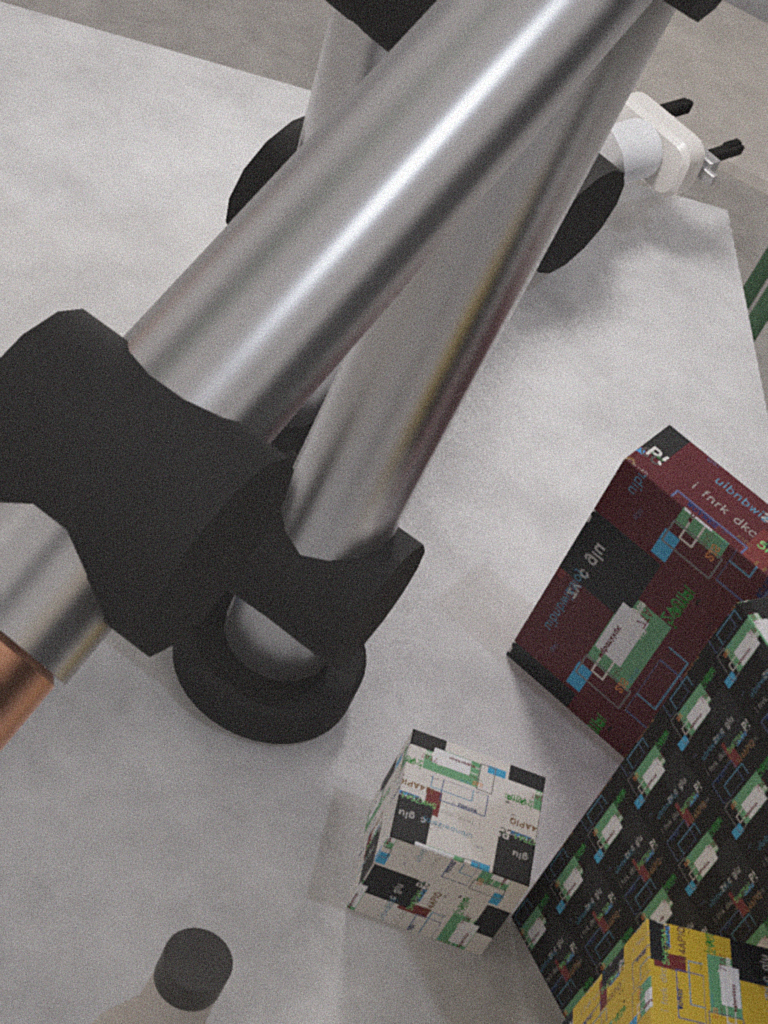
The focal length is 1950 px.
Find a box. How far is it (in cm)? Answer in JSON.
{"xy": [448, 843], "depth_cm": 109.1}
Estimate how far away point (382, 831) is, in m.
1.11
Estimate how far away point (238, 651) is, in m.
1.19
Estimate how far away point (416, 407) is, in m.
1.04
